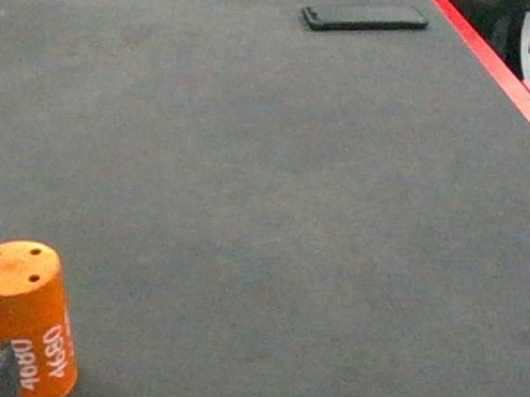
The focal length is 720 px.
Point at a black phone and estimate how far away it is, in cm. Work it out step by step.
Pixel: (326, 18)
Opposite edges: (304, 17), (423, 17)
Size in pixels = 423 - 304 = 119 px
True size ≈ 16.7 cm
Distance from the camera = focal length · true size / size in pixels = 720 · 16.7 / 119 = 101.0 cm
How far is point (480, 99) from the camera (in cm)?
78.8
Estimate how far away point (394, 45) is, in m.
0.943
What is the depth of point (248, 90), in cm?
79.4
